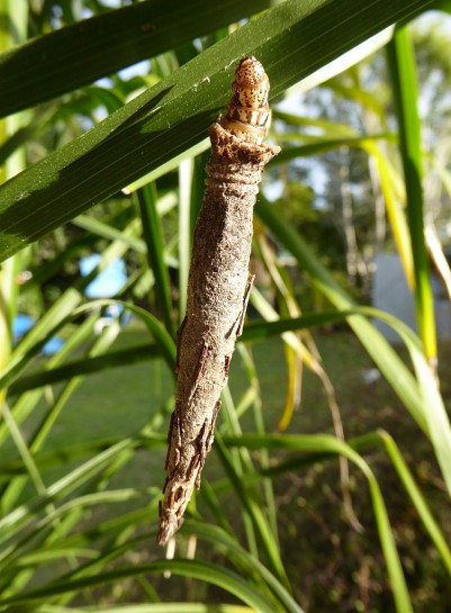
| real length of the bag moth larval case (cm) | 6.5 |
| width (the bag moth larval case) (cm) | 0.8 |
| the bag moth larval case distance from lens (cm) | 8.8 |
